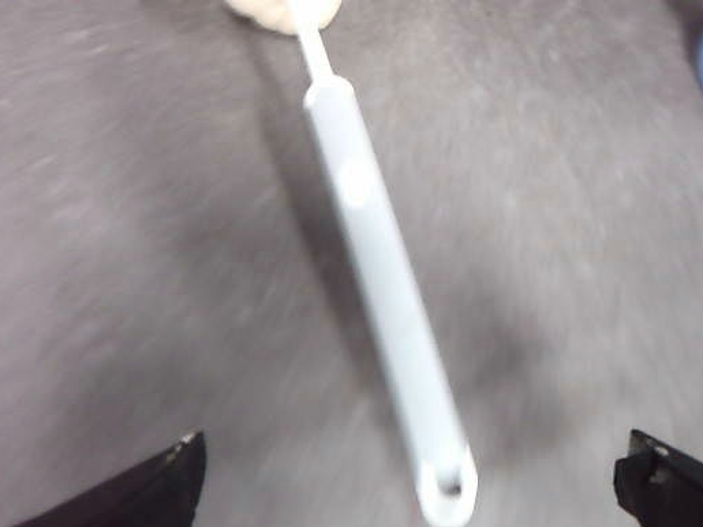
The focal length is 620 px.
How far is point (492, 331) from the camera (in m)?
0.243
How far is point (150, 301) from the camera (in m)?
0.227
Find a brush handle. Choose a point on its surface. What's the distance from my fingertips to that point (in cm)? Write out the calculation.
Where the fingertips would meet: at (416, 453), depth ≈ 13.3 cm
Brush handle: at (444, 471), depth ≈ 21.9 cm
Ahead = object depth - fingertip depth = 21.9 - 13.3 = 8.6 cm
Right of the fingertips ≈ 1.0 cm
Down from the fingertips ≈ 2.4 cm
Straight-line distance = sqrt(ahead^2 + right^2 + down^2) = sqrt(8.6^2 + 1.0^2 + 2.4^2) = 9.0 cm
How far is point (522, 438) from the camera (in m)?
0.234
